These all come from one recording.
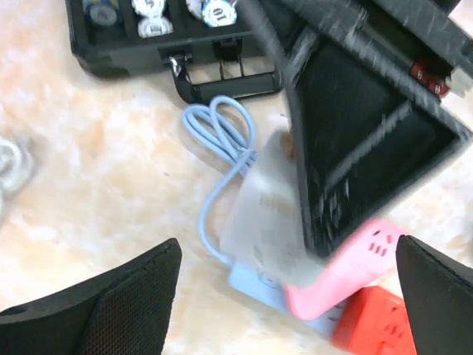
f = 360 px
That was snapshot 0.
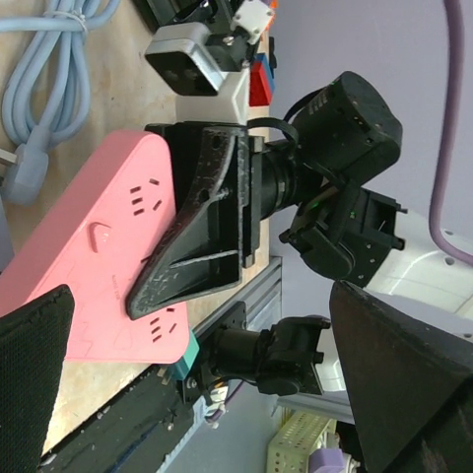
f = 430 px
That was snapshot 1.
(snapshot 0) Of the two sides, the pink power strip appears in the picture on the right.
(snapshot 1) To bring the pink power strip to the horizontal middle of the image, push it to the right.
